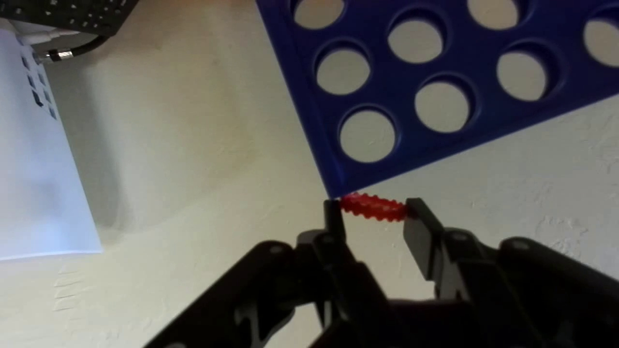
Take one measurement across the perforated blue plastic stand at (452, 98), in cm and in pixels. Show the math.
Physical size ~ 12.7 cm
Edges: (292, 98), (601, 98)
Apparent size = 601 - 292 = 309 px
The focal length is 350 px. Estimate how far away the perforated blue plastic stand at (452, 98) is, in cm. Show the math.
Distance = focal length * physical size / apparent size = 350 * 12.7 / 309 = 14.4 cm
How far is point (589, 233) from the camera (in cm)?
31.9
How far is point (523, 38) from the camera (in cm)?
14.7
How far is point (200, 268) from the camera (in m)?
0.356
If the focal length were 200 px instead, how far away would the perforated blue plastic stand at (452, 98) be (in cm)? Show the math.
Distance = focal length * physical size / apparent size = 200 * 12.7 / 309 = 8.2 cm
